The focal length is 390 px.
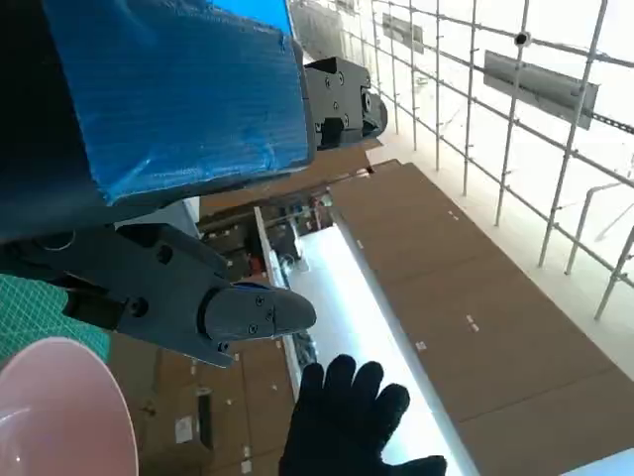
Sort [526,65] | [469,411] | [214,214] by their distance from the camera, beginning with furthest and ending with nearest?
1. [214,214]
2. [526,65]
3. [469,411]

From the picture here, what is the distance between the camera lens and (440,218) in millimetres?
3187

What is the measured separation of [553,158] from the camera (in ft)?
9.485

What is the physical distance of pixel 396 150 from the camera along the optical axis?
4.688 meters

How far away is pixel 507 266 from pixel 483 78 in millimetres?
1682

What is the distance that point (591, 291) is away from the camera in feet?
8.972

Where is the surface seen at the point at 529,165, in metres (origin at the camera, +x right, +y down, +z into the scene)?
(1.736, -0.612, 3.135)

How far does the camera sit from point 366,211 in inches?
134.50

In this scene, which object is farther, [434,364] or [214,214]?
[214,214]

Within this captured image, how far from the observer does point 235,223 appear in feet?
12.083

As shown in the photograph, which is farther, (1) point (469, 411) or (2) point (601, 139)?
(2) point (601, 139)

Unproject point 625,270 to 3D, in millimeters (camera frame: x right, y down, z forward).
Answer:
(2036, 195, 2527)

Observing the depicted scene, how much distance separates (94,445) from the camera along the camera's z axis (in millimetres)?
382

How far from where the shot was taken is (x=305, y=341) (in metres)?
2.751

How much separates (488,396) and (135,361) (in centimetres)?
195.9

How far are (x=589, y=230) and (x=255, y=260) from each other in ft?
8.309

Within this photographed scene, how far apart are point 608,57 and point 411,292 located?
1.807 meters

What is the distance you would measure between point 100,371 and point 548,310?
2556 millimetres

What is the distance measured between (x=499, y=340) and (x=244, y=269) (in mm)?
1947

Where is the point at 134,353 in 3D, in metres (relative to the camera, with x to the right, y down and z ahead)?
(-1.058, 0.658, 2.251)

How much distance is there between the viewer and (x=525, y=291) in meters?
2.470

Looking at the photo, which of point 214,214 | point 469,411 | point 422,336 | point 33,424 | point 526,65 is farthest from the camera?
point 214,214

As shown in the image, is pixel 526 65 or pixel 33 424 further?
pixel 526 65
